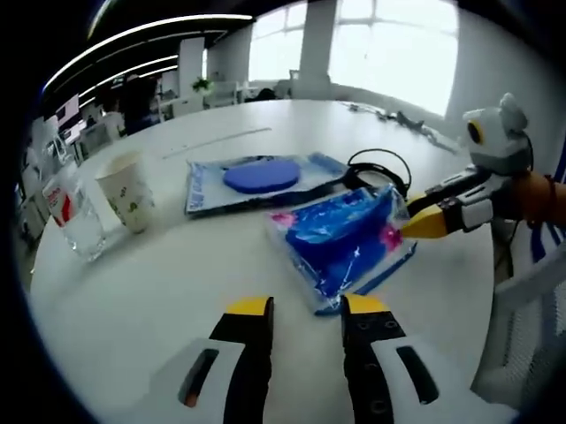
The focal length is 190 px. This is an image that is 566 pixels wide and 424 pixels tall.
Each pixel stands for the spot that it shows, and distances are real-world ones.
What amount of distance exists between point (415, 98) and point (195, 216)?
7.986ft

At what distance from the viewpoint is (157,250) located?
147mm

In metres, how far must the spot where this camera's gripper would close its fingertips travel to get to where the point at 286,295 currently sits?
0.016

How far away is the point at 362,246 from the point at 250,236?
0.105 m

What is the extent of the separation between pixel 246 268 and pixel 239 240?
33mm

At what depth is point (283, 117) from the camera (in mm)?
587

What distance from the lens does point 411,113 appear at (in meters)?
1.690

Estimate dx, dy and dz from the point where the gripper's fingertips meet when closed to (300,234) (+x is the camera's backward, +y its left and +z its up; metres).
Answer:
(-0.010, -0.002, 0.038)

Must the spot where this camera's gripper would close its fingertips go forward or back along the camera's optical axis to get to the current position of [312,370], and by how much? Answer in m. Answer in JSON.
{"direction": "back", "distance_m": 0.032}

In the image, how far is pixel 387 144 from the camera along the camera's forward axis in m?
0.472

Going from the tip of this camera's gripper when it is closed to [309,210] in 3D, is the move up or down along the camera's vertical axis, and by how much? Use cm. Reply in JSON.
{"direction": "up", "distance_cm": 5.8}

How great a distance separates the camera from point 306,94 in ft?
4.095

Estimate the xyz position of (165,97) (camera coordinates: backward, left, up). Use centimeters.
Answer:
(-320.6, 358.4, 317.5)

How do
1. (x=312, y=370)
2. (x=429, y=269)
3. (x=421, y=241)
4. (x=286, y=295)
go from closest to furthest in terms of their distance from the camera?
(x=312, y=370), (x=286, y=295), (x=429, y=269), (x=421, y=241)

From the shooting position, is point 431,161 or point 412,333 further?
point 431,161

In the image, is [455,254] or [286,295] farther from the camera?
[455,254]

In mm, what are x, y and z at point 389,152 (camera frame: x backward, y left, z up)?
(-412, -219, 163)

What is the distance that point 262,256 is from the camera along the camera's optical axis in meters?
0.160

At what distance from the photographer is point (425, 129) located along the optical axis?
0.831 m

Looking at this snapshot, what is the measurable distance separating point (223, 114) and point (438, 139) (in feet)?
3.633

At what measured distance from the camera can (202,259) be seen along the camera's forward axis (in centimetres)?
14.9

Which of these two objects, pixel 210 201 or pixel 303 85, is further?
pixel 303 85

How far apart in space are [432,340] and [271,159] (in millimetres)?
315

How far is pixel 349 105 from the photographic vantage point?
3.680ft

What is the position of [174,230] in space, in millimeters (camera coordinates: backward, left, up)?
(-170, 137, -13)

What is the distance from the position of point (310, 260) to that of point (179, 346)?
12.1 centimetres

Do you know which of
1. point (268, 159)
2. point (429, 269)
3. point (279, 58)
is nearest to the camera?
point (429, 269)
